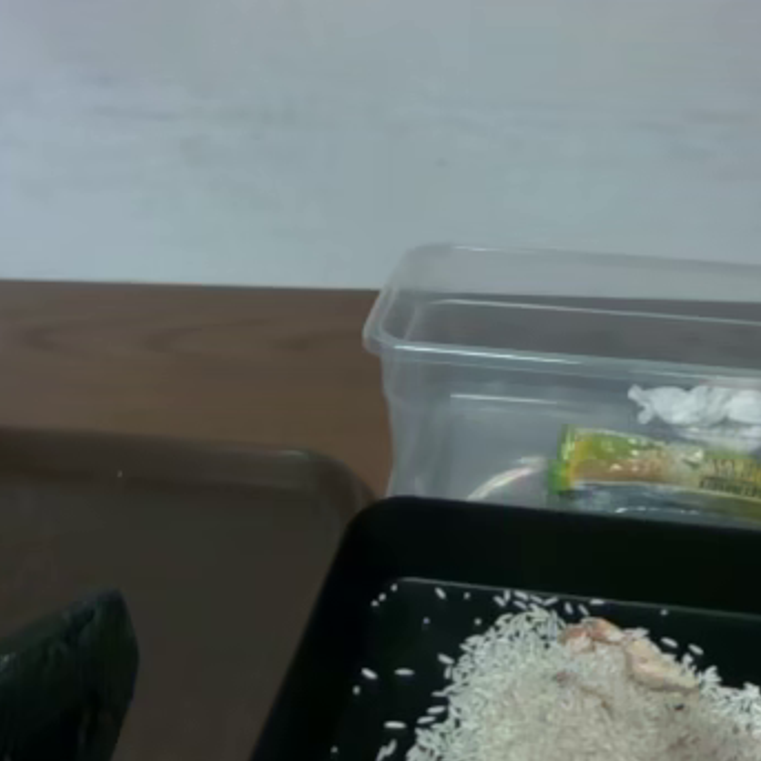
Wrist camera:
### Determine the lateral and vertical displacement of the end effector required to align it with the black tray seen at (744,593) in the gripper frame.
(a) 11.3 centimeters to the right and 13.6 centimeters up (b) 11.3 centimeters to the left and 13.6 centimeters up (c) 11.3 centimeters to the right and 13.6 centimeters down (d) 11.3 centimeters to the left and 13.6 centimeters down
c

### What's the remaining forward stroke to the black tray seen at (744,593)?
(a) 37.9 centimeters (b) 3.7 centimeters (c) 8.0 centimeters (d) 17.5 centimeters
d

